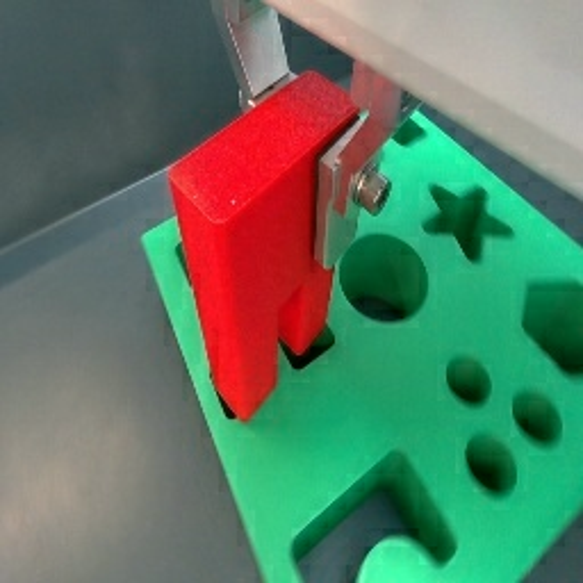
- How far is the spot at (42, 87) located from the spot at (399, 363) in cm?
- Roughly 28.9 cm.
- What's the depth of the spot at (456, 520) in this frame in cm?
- Roughly 15.0 cm.
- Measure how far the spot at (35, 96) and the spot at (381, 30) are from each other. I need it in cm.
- Roughly 28.8 cm.
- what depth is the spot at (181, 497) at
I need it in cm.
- Roughly 20.7 cm.
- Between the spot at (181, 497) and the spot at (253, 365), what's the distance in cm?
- Roughly 10.0 cm.
